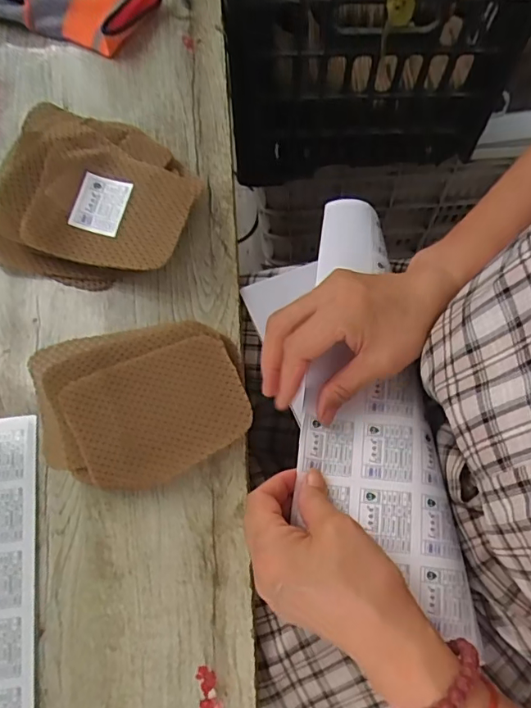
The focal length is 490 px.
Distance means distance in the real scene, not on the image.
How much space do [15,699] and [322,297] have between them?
0.340 meters

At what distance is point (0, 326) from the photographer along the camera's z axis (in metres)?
0.417

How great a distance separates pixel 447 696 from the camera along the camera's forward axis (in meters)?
0.209

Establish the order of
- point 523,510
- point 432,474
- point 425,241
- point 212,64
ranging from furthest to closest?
point 425,241 > point 212,64 > point 432,474 > point 523,510

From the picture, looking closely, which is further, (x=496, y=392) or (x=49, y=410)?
(x=49, y=410)

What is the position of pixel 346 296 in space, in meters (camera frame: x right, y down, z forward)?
(0.049, -0.033, 0.295)

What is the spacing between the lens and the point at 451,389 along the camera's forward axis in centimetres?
25.6

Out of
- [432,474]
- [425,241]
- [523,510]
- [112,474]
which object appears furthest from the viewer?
[425,241]

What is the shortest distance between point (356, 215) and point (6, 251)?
28.5cm

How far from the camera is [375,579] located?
23.5cm

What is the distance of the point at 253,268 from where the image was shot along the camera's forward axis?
1.029 meters

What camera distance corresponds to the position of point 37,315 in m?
0.418

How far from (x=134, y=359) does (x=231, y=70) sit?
36.8 cm

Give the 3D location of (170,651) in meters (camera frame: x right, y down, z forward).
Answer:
(-0.066, 0.210, 0.328)

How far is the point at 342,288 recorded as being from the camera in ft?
0.990

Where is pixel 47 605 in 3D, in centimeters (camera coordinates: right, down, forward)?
(-15.5, 18.0, 34.2)

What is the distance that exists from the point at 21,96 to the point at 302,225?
0.487 meters

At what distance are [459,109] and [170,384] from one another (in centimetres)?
50.1

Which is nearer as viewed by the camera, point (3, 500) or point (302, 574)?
point (302, 574)

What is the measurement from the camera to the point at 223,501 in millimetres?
357

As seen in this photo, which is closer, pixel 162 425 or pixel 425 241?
pixel 162 425

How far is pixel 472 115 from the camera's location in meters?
0.622

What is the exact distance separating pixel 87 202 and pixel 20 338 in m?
0.120
